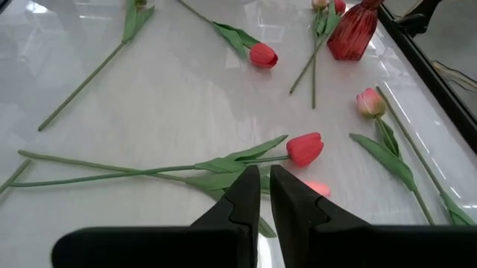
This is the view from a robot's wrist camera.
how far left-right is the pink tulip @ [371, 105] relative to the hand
Maybe 17.5 centimetres right.

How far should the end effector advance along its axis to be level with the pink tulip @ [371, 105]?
Still 24.4 centimetres.

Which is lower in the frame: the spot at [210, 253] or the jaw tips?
In the frame, the spot at [210, 253] appears lower than the jaw tips.

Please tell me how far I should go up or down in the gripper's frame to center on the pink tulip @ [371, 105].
Go 2.5 centimetres down.

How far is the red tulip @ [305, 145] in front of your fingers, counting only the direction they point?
16.6 centimetres in the pointing direction.

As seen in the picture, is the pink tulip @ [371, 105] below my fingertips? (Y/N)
N.

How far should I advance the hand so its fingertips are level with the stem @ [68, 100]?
Roughly 21.7 centimetres.

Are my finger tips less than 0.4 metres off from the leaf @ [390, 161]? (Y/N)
Y.

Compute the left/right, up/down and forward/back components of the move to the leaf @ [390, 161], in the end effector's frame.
Using the gripper's own axes, the move from the fingertips to the leaf @ [390, 161] is 18.2 centimetres right, 8.6 centimetres down and 18.6 centimetres forward.

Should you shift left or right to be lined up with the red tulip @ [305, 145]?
That's right.

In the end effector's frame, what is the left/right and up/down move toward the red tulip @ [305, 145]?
Move the gripper 6.3 centimetres right and 5.5 centimetres down.

